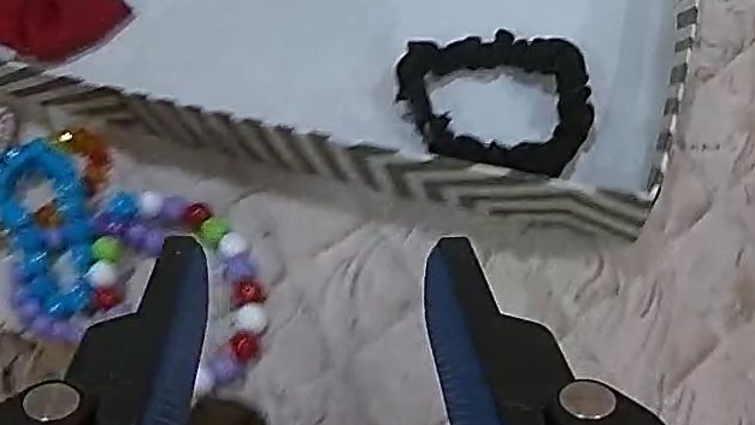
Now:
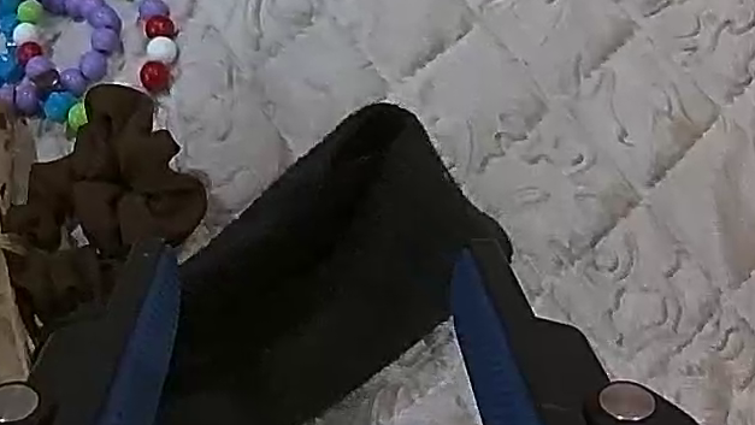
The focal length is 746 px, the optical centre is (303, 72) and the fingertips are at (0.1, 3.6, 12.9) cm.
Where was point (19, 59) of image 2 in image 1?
[94, 300]
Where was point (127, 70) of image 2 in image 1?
[211, 330]
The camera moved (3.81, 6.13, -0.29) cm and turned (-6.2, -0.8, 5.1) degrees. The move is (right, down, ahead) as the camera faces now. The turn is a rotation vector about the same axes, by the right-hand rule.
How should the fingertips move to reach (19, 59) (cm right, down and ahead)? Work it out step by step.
In image 1: (94, 300)
Lens distortion: too large to triangulate
Depth by eye ≈ 24.3 cm
Right of the camera ≈ -9.7 cm
Down from the camera ≈ -0.5 cm
Offset = (right, down, depth) − fingertips = (-9.7, -0.5, 24.3) − (0.1, 3.6, 12.9) = (-9.8, -4.1, 11.4) cm
Between the fingers? no
